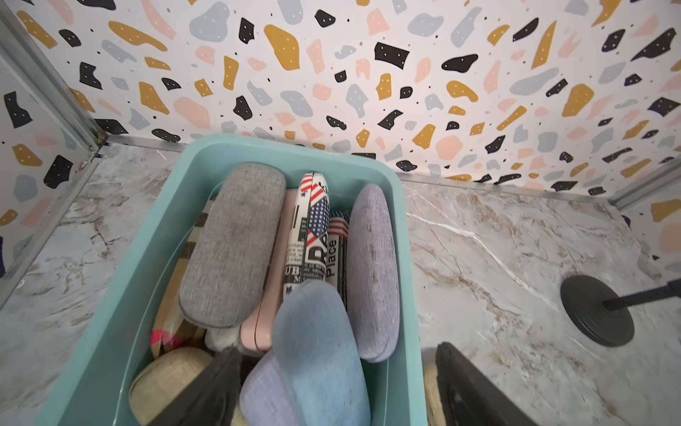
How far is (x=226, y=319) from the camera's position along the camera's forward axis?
178mm

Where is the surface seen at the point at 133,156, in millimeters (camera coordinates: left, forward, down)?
(367, 431, -110)

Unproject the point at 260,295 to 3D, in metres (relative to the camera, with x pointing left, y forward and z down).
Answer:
(0.063, 0.198, 0.057)

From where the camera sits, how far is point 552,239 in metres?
0.489

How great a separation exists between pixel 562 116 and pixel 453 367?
1.830ft

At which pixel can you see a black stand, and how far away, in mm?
[597,313], 401 mm

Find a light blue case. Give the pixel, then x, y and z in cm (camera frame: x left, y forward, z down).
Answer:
[317,354], at (1.2, 15.7, 8.2)

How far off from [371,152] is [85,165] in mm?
548

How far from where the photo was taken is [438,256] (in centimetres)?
42.8

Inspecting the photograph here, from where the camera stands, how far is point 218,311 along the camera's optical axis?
17.7cm

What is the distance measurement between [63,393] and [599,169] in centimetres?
86.7

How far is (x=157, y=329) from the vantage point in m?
0.189

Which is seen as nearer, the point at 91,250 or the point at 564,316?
the point at 91,250

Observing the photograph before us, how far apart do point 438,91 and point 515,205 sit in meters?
0.304

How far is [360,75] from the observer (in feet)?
1.242

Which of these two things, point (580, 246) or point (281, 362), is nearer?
point (281, 362)

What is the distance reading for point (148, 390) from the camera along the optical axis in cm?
17.1

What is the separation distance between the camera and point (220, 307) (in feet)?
0.584

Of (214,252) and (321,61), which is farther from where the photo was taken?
(321,61)

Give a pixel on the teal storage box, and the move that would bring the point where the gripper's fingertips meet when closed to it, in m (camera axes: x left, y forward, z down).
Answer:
(110, 331), offset (0.153, 0.066, 0.019)
